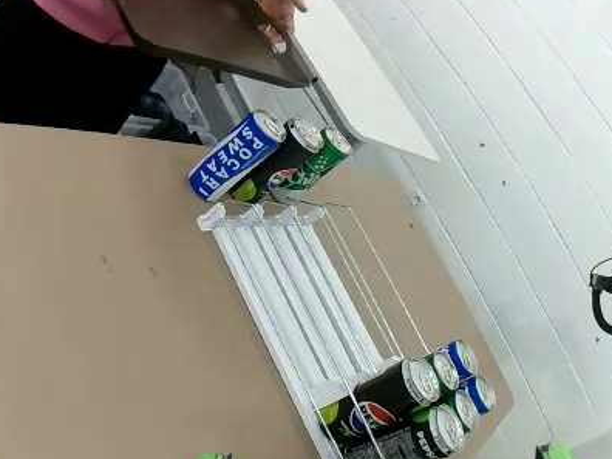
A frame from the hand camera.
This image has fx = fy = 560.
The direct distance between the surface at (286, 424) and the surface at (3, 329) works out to 12.7 in.
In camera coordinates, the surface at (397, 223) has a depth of 45.1 in.
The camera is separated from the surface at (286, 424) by 23.2 in.
